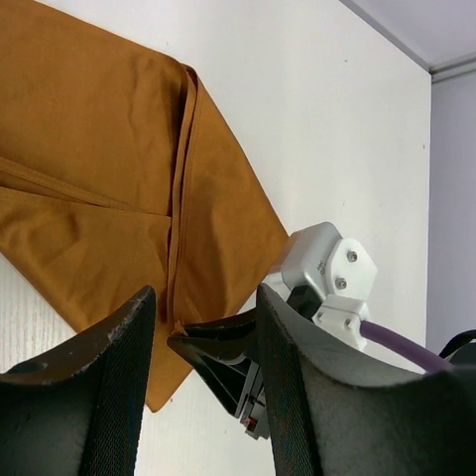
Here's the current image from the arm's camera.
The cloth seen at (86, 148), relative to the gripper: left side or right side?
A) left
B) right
A

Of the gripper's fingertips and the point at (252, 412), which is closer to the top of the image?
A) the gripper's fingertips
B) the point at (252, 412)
A

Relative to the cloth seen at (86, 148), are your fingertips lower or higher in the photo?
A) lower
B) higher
A

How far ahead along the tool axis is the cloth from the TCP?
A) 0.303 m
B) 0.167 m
B

